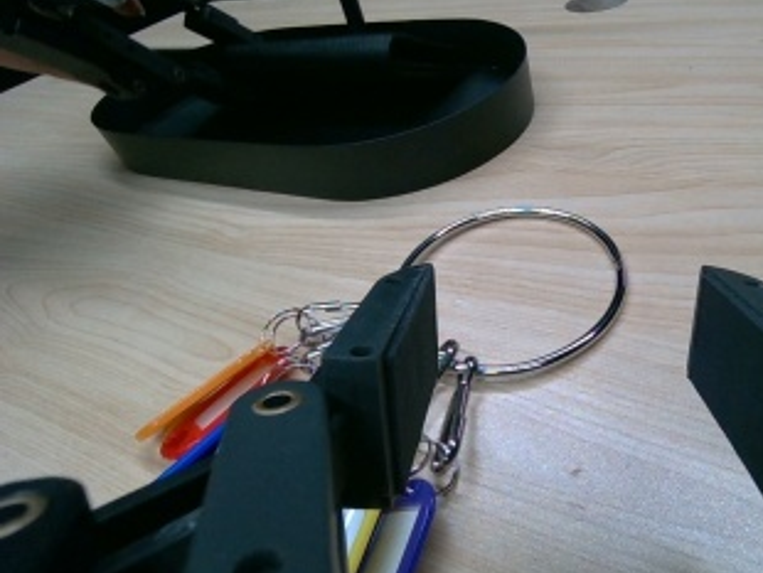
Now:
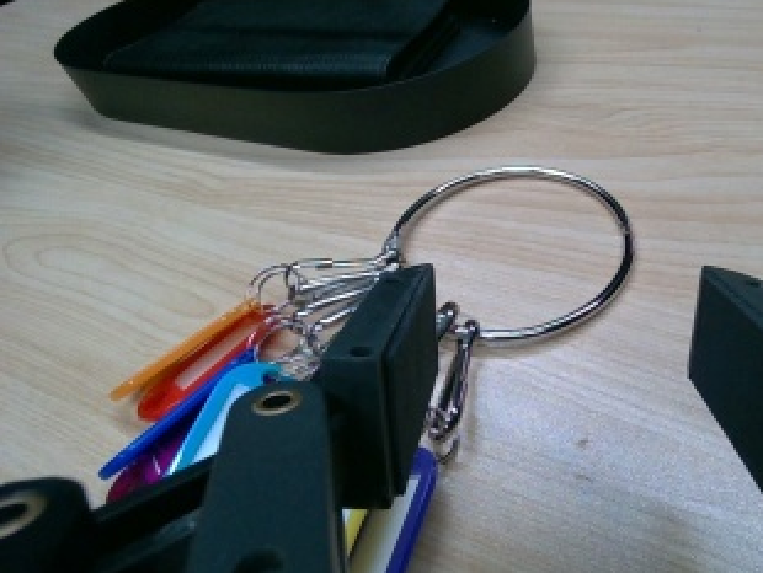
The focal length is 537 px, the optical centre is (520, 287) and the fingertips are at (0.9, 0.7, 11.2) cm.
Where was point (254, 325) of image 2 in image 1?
[268, 367]
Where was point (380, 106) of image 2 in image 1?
[388, 154]
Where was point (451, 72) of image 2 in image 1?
[456, 118]
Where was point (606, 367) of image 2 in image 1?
[599, 398]
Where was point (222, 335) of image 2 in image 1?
[239, 377]
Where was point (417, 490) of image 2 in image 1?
[416, 520]
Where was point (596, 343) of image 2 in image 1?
[590, 375]
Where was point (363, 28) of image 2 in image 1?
[374, 81]
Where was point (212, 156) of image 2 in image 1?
[233, 206]
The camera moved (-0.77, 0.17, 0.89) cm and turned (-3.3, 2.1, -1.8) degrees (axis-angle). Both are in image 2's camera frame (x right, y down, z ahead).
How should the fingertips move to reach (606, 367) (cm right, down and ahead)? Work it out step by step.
Same point in image 1: (599, 398)
Lens distortion: small
With the camera's turn undone = (599, 398) rotated by (3.3, -2.1, 1.8) degrees = (575, 368)
Shift in x = 575 − 606 = -31 px
Pixels from centre = 575 − 520 = 55 px
Depth = (focal length × move right − pixels from centre × move ahead) / shift = (537 × (-0.77) − 55 × 0.89) / (-31) = (-413.49 − 48.95) / (-31) = -462.44 / (-31) = 14.9 cm
Right of the camera = (x − centre x) × depth / focal length = (606 − 520) × 14.9 / 537 = 2.4 cm
Down from the camera = (y − centre y) × depth / focal length = (367 − 287) × 14.9 / 537 = 2.2 cm
Offset = (right, down, depth) − fingertips = (2.4, 2.2, 14.9) − (0.9, 0.7, 11.2) = (1.5, 1.5, 3.7) cm
Is that point where the fingertips would close? no
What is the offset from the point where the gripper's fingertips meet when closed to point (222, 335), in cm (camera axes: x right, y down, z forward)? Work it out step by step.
Same point in image 1: (239, 377)
Lens distortion: small
With the camera's turn undone = (239, 377) rotated by (3.3, -2.1, 1.8) degrees = (213, 338)
Shift in x = 213 − 222 = -9 px, too small to triangulate
Depth by eye ≈ 16.5 cm
Right of the camera = (x − centre x) × depth / focal length = (222 − 520) × 16.5 / 537 = -9.2 cm
Down from the camera = (y − centre y) × depth / focal length = (335 − 287) × 16.5 / 537 = 1.5 cm
Offset = (right, down, depth) − fingertips = (-9.2, 1.5, 16.5) − (0.9, 0.7, 11.2) = (-10.1, 0.8, 5.3) cm
Is that point where the fingertips would close? no
